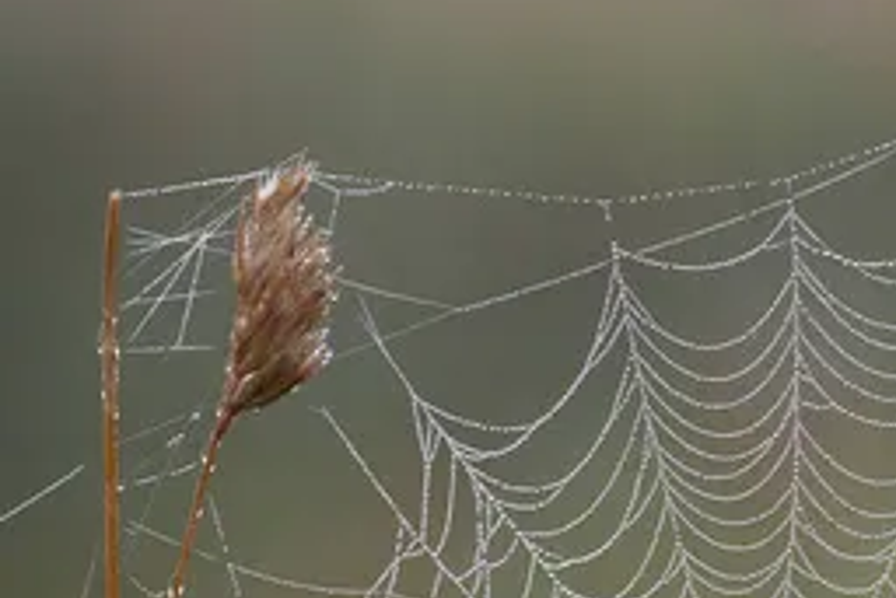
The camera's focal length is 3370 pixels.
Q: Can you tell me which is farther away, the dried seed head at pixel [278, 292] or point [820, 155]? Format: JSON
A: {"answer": "point [820, 155]"}
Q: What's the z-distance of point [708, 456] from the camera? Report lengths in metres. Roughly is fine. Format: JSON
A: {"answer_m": 0.43}
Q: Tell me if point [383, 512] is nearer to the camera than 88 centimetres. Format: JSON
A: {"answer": true}
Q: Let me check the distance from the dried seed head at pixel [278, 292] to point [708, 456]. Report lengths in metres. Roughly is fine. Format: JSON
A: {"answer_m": 0.15}
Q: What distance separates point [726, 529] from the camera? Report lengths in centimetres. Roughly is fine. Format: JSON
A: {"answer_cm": 44}
